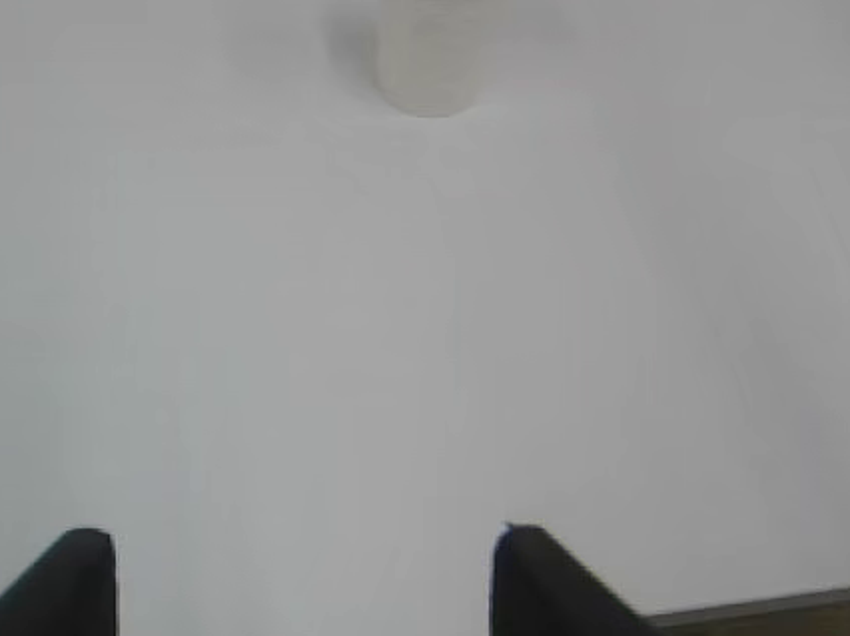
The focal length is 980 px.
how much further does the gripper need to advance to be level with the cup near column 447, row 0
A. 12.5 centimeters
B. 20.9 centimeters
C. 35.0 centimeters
C.
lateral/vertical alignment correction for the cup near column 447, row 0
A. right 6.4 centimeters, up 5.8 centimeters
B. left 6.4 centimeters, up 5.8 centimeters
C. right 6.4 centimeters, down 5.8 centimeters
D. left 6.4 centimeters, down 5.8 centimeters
A.
